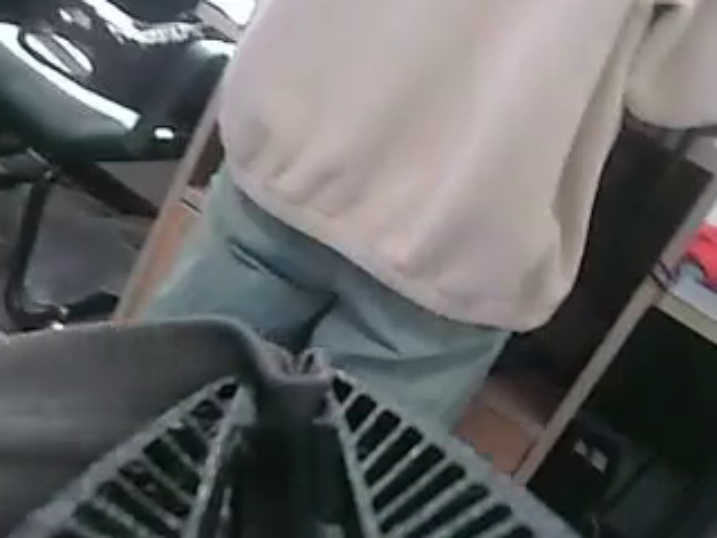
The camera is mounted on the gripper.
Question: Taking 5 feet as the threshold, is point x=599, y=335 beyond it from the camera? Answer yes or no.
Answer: No.

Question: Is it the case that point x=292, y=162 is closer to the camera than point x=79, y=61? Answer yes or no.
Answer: Yes.

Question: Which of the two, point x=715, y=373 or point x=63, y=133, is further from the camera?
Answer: Point x=63, y=133.

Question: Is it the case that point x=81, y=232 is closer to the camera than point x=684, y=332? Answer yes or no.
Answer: No.

